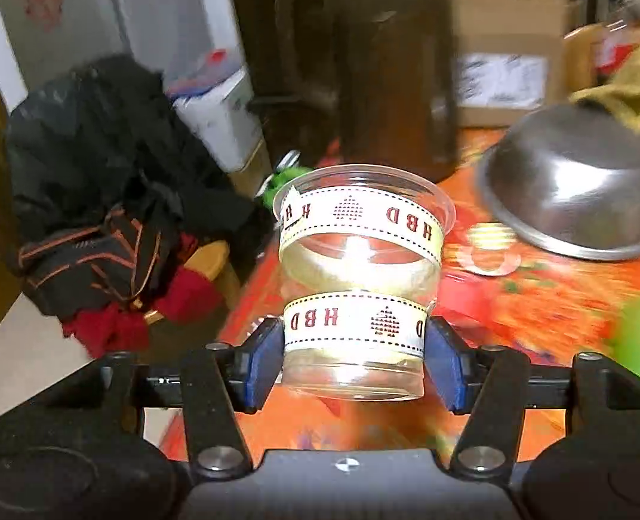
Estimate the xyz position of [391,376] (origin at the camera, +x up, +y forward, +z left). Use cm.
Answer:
(-3.4, 12.6, -2.0)

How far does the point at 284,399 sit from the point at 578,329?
24.4 cm

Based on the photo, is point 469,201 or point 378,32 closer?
point 378,32

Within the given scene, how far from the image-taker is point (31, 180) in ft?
2.802

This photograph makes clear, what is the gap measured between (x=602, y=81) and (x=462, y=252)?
352mm

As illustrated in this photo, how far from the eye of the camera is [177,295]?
0.877 m

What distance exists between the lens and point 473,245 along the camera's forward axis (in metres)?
0.372

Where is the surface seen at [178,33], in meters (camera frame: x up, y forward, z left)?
(0.749, 1.311, 0.491)

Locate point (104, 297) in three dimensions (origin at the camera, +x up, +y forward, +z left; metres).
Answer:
(-0.083, 0.853, 0.450)

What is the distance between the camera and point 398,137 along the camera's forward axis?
1.554 feet

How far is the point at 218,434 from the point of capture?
0.219 ft

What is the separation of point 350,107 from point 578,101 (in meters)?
0.283

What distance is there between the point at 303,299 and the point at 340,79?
1.311ft

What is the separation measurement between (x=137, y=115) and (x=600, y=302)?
36.54 inches

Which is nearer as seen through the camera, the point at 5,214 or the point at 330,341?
the point at 330,341

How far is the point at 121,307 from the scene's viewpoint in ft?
2.783

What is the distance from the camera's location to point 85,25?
1.008 m

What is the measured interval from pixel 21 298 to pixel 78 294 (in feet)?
3.373

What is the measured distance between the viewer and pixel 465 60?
51.5 centimetres

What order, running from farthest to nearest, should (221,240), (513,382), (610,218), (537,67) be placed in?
1. (221,240)
2. (537,67)
3. (610,218)
4. (513,382)

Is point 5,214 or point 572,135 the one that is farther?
point 5,214

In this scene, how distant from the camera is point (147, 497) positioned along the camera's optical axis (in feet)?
0.161

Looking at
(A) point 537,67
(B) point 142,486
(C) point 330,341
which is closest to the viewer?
(B) point 142,486
